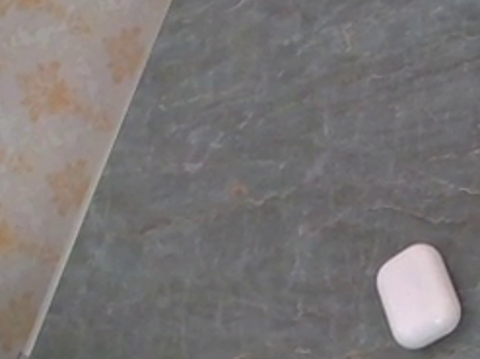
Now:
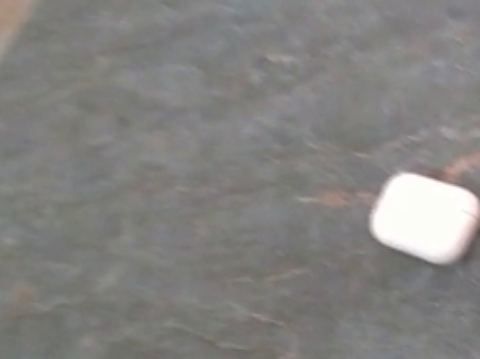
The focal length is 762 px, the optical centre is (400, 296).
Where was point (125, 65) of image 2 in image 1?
out of view
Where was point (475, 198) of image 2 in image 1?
out of view
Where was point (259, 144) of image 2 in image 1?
[448, 23]
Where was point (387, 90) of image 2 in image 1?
out of view
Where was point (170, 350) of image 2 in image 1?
[382, 229]
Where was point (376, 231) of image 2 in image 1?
out of view
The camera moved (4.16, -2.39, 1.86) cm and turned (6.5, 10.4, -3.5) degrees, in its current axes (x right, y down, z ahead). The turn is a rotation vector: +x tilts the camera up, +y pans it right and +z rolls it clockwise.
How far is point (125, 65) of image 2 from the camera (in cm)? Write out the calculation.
In image 1: out of view, so can't triangulate
Depth: about 58.8 cm
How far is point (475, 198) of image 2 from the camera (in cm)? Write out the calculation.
In image 1: out of view, so can't triangulate
Depth: about 41.2 cm
